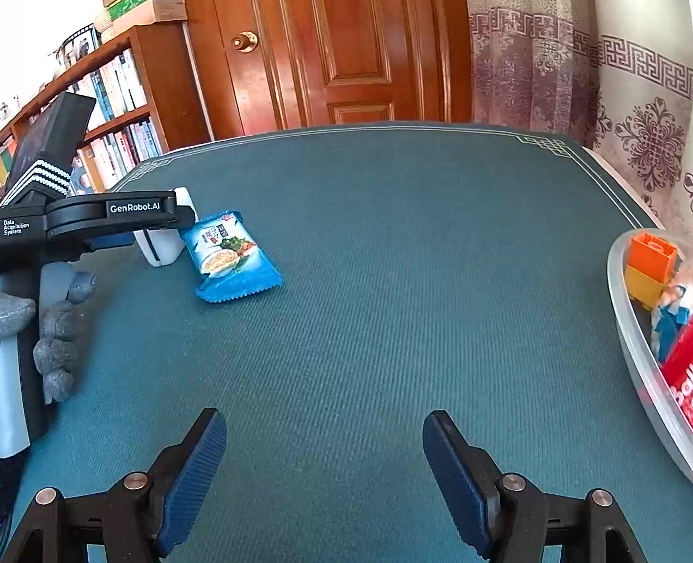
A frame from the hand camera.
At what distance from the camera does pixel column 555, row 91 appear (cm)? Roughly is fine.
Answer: 40
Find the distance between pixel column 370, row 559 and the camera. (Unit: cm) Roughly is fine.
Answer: 10
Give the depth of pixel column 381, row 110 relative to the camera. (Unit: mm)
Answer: 901
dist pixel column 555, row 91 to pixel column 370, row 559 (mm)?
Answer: 612
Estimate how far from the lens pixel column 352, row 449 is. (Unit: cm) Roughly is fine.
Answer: 13
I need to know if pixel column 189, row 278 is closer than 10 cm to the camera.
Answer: no
